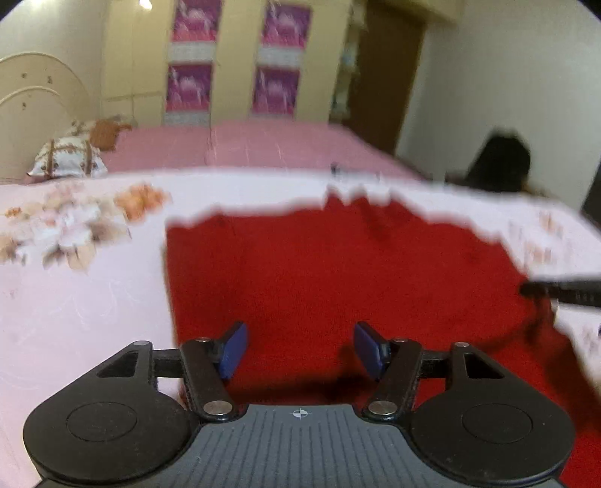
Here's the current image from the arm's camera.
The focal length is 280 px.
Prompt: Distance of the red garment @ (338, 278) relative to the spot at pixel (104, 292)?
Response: 18.6 cm.

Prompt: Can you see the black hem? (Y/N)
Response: N.

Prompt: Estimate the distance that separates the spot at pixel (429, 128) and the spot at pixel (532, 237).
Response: 298.9 cm.

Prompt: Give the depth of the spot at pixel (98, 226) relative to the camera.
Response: 23.5 cm.

